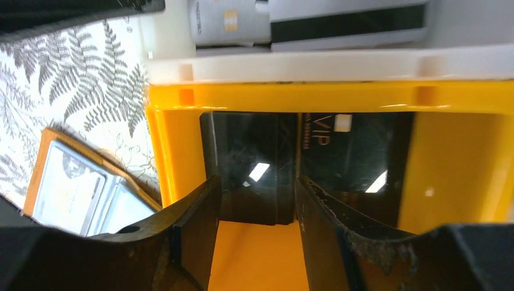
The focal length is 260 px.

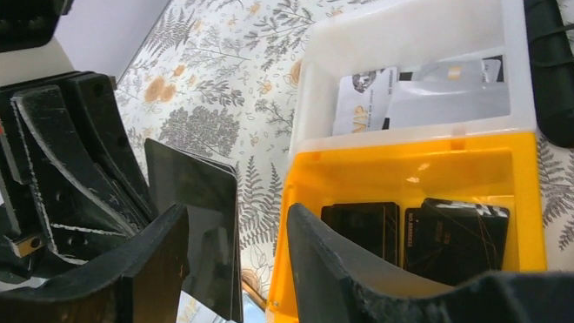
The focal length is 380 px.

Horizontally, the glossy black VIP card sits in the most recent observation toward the left.
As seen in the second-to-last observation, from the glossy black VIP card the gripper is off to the left.
